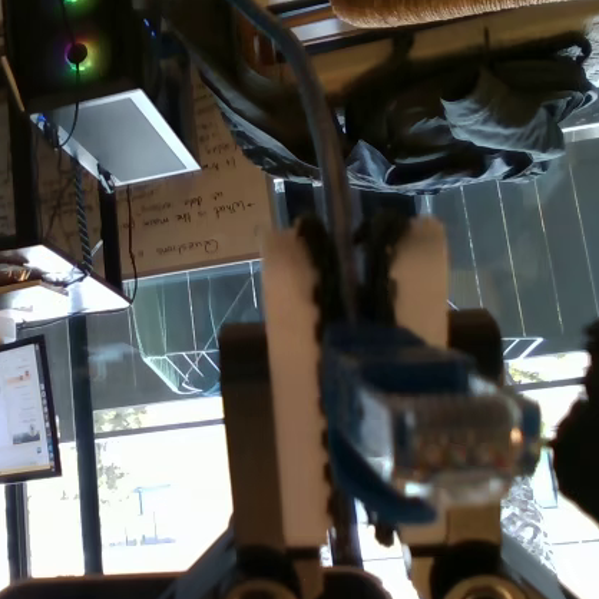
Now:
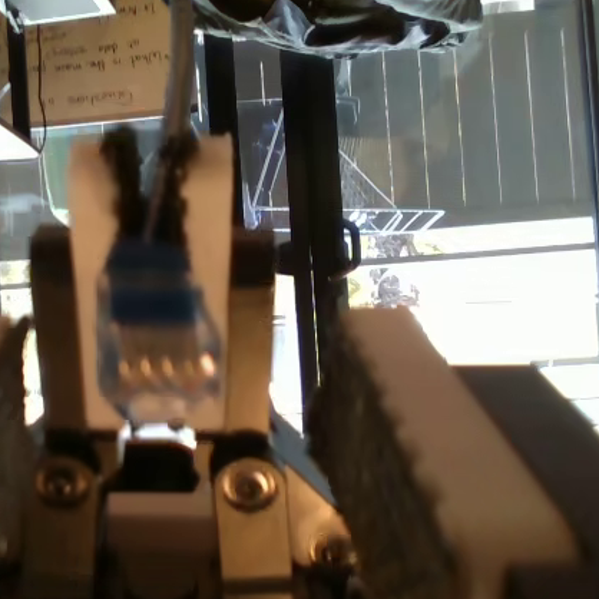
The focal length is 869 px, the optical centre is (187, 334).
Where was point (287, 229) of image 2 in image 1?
hidden
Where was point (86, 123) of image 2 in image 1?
[174, 272]
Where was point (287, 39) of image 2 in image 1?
[367, 180]
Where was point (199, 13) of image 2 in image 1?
[280, 162]
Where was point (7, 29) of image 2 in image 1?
[99, 191]
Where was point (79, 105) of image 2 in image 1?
[167, 255]
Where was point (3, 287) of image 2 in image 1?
[97, 436]
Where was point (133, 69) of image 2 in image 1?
[218, 219]
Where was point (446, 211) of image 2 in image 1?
[544, 338]
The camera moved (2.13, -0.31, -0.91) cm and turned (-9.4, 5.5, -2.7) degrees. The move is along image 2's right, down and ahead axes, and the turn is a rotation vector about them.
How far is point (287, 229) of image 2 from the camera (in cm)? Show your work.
Match in image 1: hidden, so can't triangulate
Depth by eye ≈ 243.2 cm
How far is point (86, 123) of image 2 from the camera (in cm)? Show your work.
Match in image 1: (174, 272)
Lens distortion: small
Corrected for the turn = (174, 272) rotated by (9.4, -5.5, 2.7) degrees = (95, 122)
Parallax in x = 95 - 86 = 9 px, too small to triangulate
Depth by eye ≈ 233.3 cm
